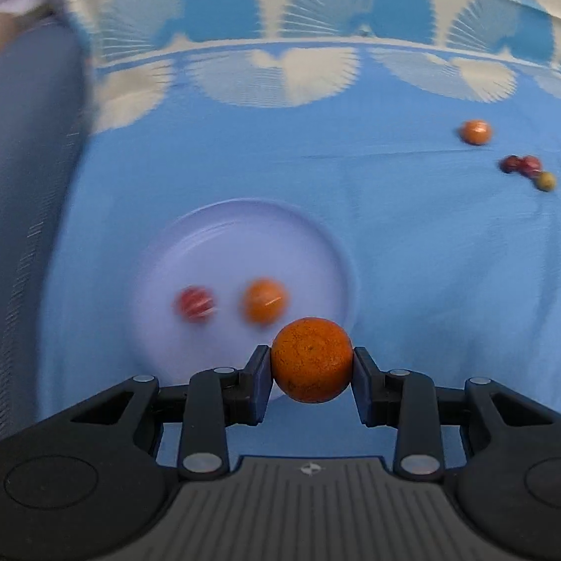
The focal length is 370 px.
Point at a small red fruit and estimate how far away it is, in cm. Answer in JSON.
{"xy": [195, 302], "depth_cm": 30.2}
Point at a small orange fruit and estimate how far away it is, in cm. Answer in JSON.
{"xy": [312, 351], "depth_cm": 13.7}
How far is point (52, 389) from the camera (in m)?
0.265
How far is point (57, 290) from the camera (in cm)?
32.1
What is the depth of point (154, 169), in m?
0.422
